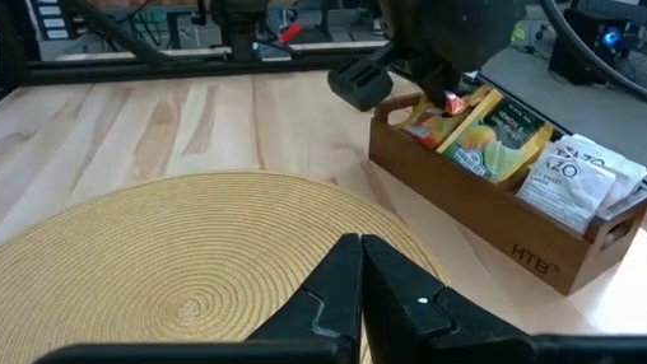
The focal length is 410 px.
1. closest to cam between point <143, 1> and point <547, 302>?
Point <547, 302>
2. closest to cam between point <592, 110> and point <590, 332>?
Point <590, 332>
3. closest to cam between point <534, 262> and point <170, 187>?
Point <534, 262>
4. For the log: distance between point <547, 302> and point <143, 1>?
182.4 cm
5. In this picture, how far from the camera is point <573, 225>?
27.4 cm
